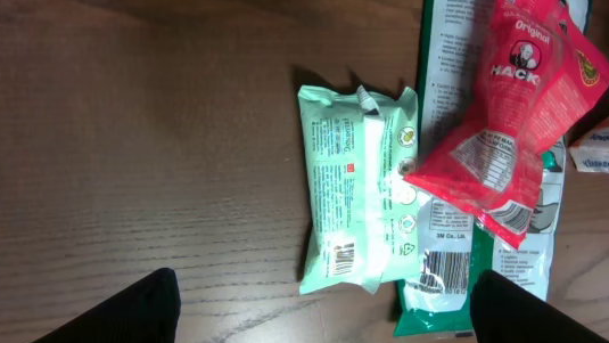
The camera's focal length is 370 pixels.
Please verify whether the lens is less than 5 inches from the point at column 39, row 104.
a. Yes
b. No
b
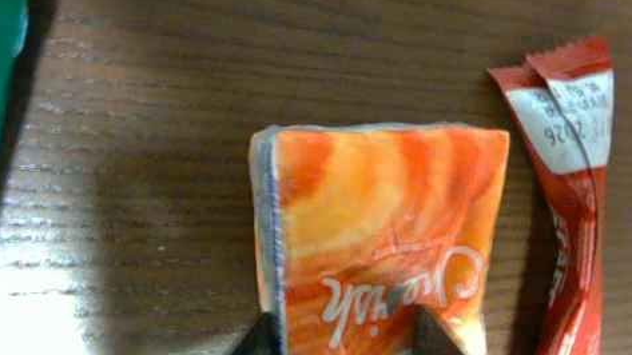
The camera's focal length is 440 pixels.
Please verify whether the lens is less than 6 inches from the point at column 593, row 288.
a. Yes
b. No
a
